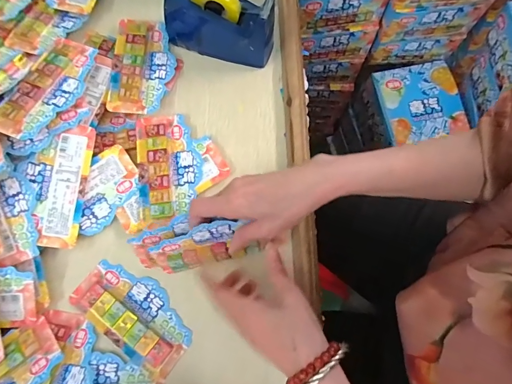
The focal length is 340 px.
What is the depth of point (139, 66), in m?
0.442
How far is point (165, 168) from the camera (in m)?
0.420
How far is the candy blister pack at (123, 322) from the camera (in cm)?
39.8
